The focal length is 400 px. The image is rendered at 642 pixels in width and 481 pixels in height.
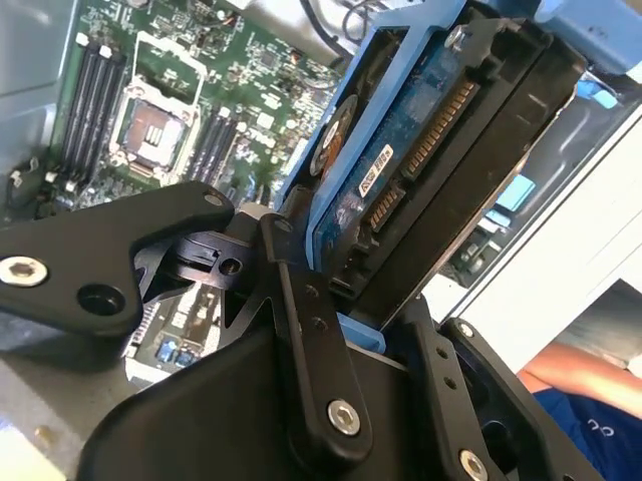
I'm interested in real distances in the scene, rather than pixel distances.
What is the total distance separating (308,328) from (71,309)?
0.138 ft

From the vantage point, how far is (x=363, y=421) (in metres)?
0.067

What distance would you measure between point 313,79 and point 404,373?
13.80 inches

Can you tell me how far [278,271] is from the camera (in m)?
0.097

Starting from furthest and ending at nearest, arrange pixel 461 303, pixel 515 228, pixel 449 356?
1. pixel 461 303
2. pixel 515 228
3. pixel 449 356

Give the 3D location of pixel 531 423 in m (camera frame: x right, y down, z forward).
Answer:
(0.049, 0.043, 0.091)

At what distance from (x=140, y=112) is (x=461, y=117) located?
388 millimetres

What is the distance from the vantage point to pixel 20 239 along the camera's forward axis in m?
0.068

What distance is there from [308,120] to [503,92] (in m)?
0.337

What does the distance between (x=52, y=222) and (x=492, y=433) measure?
11.0 centimetres

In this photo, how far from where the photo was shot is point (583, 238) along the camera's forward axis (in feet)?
1.697

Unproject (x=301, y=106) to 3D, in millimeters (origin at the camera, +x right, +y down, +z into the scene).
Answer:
(-18, -133, 401)

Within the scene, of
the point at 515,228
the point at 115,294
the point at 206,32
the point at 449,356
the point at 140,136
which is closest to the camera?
the point at 115,294

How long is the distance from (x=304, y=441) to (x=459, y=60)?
0.288 feet

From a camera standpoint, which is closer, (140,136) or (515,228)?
(515,228)

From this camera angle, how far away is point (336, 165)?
0.448 ft

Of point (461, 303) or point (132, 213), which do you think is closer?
point (132, 213)

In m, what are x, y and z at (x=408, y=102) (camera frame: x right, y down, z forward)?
(0.025, -0.037, 0.109)

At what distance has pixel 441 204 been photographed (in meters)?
0.098

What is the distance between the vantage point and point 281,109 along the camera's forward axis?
15.84 inches

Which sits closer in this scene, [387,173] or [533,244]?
[387,173]

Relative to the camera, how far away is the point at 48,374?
6.1 cm

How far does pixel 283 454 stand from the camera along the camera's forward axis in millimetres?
63
